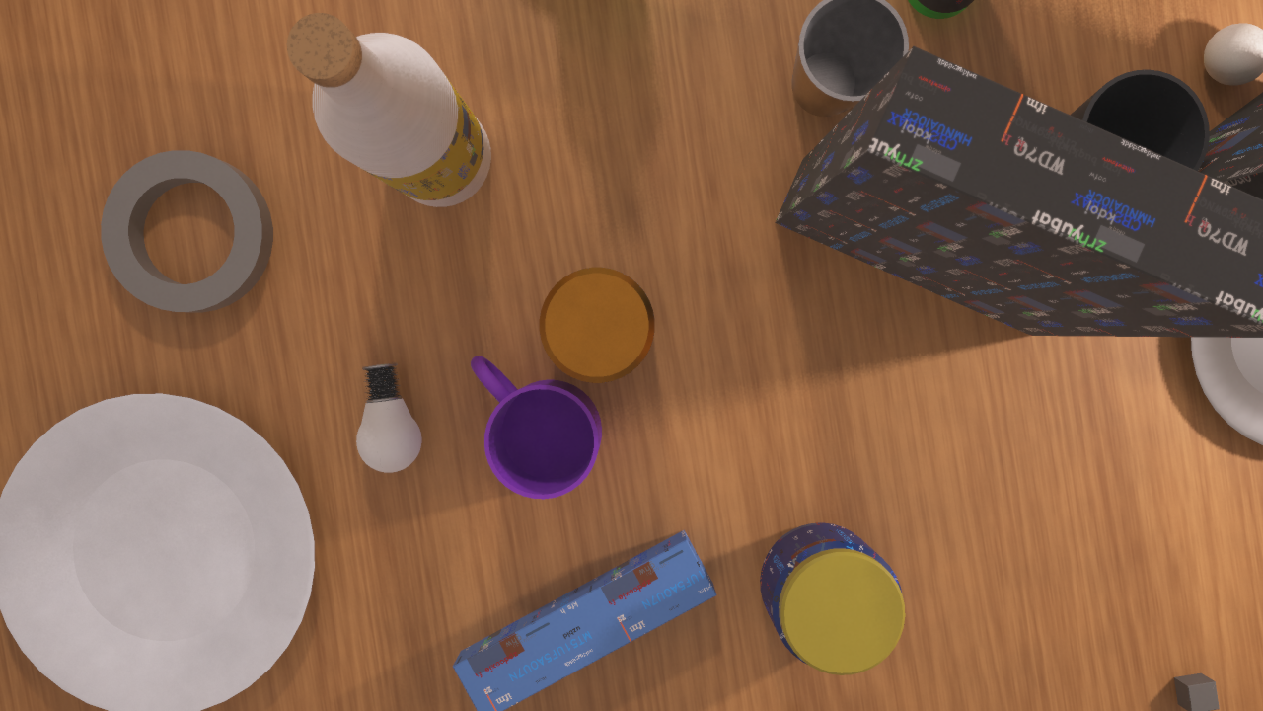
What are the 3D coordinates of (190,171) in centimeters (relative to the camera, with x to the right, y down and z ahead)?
(-31.4, -13.1, 76.4)

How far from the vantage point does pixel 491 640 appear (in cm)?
77.2

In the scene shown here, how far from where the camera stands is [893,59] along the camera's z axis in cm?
70.1

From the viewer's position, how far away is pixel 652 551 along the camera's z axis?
0.777 metres

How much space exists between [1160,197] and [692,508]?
41.3cm

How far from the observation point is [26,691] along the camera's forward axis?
2.613 ft

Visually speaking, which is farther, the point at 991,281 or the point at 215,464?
the point at 215,464

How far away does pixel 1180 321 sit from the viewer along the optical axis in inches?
21.18

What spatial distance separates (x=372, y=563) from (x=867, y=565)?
359 millimetres

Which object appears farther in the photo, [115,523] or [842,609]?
[115,523]

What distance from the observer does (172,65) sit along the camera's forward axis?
0.786 metres

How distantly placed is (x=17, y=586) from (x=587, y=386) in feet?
1.435

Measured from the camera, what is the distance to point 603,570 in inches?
31.25

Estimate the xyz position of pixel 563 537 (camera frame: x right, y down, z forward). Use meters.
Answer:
(-0.050, 0.135, 0.793)

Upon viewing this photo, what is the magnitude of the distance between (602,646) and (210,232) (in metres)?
0.415

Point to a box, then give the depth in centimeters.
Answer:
(584, 625), 75.6 centimeters

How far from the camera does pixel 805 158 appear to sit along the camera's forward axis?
0.765 metres

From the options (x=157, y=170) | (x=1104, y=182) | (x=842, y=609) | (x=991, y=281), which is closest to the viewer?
(x=1104, y=182)
